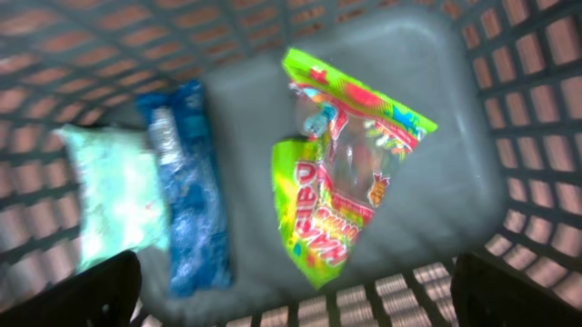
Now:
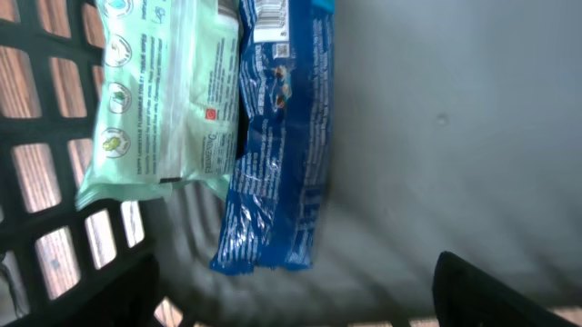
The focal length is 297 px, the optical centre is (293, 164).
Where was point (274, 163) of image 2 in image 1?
[190, 226]
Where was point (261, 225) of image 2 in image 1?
[191, 263]
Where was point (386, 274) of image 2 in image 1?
[283, 280]
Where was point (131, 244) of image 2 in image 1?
hidden
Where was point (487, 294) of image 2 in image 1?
on the gripper
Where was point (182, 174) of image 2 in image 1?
[137, 245]
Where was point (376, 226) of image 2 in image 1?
[270, 250]
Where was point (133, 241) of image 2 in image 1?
hidden
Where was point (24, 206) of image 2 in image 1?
[54, 280]
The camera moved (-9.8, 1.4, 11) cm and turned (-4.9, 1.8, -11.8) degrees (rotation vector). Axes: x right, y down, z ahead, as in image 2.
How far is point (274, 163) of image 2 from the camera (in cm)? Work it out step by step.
Same point in image 1: (190, 226)
Lens distortion: small
Corrected for the turn = (190, 226) rotated by (4.9, -1.8, 11.8) degrees = (173, 177)
Parallax in x = 173 - 274 = -101 px
Pixels from centre = 173 - 293 = -120 px
Depth = (focal length * move right - pixels from centre * move ahead) / parallax = (297 * (-9.8) - (-120) * 11) / (-101) = (-2910.6 - (-1320)) / (-101) = -1590.6 / (-101) = 15.7 cm
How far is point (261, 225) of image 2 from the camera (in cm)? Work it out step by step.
Same point in image 1: (191, 263)
Lens distortion: small
Corrected for the turn = (191, 263) rotated by (4.9, -1.8, 11.8) degrees = (167, 213)
Parallax in x = 167 - 261 = -94 px
Pixels from centre = 167 - 293 = -126 px
Depth = (focal length * move right - pixels from centre * move ahead) / parallax = (297 * (-9.8) - (-126) * 11) / (-94) = (-2910.6 - (-1386)) / (-94) = -1524.6 / (-94) = 16.2 cm
